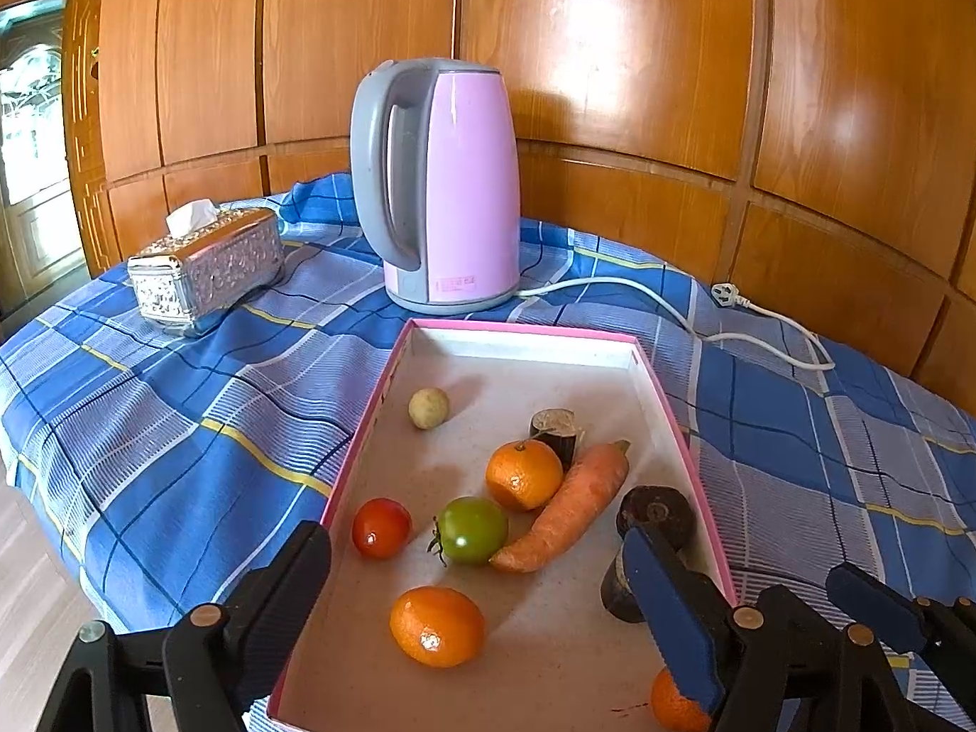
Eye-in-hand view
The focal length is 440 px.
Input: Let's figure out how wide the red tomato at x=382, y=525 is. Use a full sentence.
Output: A grasp on the red tomato at x=382, y=525 requires a jaw opening of about 2.9 centimetres.
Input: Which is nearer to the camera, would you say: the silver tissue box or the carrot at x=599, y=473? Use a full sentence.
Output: Depth-wise, of the silver tissue box and the carrot at x=599, y=473, the nearer is the carrot.
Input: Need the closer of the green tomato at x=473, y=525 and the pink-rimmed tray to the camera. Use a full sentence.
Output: Depth-wise, of the green tomato at x=473, y=525 and the pink-rimmed tray, the nearer is the pink-rimmed tray.
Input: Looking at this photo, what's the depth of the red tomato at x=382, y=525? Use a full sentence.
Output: The distance from the camera to the red tomato at x=382, y=525 is 19.8 centimetres.
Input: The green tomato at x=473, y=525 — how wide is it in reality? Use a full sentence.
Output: The green tomato at x=473, y=525 is roughly 3.3 centimetres across.
